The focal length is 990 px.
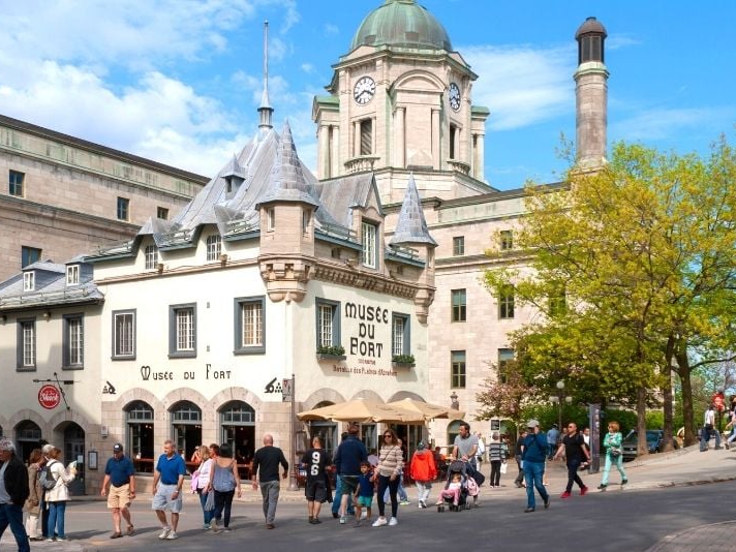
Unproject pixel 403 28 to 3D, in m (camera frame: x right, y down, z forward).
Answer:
(2.33, -16.15, 64.78)

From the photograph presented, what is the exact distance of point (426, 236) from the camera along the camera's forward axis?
3996 cm

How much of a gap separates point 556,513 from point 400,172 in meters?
44.6

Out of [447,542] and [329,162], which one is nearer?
[447,542]

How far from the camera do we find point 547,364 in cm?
4595

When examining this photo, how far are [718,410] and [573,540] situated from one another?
898 inches

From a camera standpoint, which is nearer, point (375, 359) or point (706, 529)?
point (706, 529)

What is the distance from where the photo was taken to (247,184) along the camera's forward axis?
126ft

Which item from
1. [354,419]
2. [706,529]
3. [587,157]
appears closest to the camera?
[706,529]

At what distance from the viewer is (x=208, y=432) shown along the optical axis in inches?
1311

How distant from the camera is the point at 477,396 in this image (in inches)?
2060

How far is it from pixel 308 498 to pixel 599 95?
45.1 metres

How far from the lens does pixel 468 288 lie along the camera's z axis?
5681cm

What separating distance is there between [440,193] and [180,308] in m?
30.1

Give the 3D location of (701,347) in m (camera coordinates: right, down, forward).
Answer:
(13.74, 2.96, 40.70)

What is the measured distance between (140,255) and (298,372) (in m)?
8.21

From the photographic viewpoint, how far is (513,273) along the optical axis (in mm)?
41524

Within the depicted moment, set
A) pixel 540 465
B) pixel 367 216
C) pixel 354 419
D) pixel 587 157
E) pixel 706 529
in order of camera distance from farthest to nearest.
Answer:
pixel 587 157 → pixel 367 216 → pixel 354 419 → pixel 540 465 → pixel 706 529

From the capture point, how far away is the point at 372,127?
63.8m

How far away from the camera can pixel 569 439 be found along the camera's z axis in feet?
70.6

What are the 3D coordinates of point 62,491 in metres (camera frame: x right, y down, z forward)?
(-5.51, 3.89, 18.02)

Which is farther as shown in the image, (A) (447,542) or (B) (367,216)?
(B) (367,216)

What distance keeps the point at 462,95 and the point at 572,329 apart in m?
30.9
